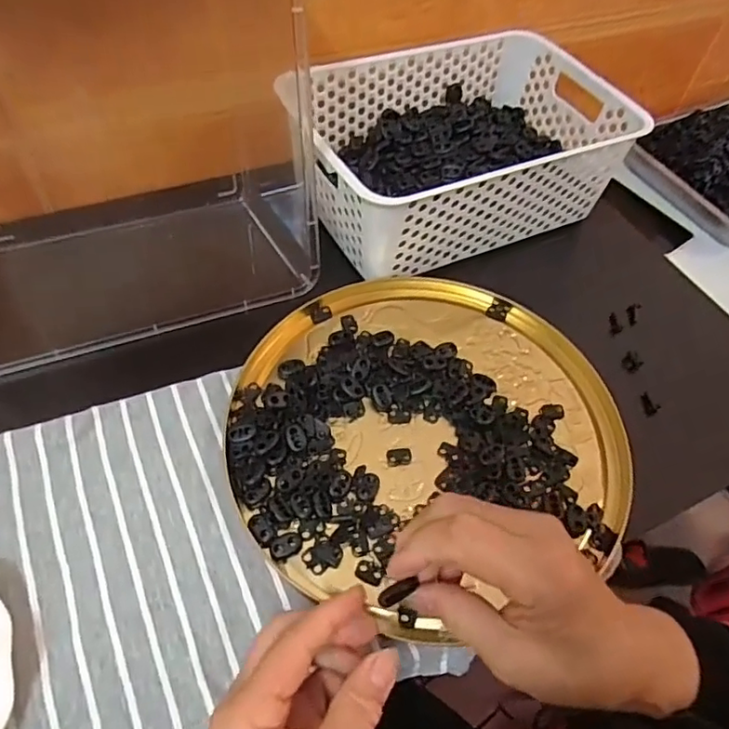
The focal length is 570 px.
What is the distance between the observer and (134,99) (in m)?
0.527

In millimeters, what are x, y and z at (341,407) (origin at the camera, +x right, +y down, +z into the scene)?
(-18, 33, 440)

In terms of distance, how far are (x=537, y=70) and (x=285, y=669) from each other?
63.0 cm

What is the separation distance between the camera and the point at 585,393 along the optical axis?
1.537 feet

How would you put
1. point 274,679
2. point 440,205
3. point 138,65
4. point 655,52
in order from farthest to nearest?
point 655,52, point 138,65, point 440,205, point 274,679

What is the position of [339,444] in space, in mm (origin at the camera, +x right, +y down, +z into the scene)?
(-19, 60, 429)

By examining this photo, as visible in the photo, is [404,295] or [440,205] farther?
[404,295]

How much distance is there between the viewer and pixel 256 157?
0.568 meters

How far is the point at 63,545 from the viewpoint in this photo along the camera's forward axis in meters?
0.374

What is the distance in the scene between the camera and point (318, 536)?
387 millimetres

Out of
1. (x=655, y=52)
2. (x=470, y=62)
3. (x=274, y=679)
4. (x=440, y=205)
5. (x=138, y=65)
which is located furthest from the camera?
(x=655, y=52)

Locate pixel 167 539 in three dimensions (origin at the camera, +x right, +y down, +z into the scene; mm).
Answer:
(-131, 116, 379)

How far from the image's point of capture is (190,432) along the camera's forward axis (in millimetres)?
428

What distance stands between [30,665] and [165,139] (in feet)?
1.482

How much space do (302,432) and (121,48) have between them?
0.376 metres

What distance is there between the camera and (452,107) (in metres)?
0.625

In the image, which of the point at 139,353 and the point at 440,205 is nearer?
the point at 440,205

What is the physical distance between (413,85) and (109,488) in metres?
0.489

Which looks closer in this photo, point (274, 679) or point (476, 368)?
point (274, 679)

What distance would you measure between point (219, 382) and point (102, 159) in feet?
0.877

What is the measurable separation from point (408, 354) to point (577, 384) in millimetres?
143

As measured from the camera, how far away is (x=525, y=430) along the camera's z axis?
44.1cm

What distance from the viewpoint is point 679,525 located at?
1213 mm
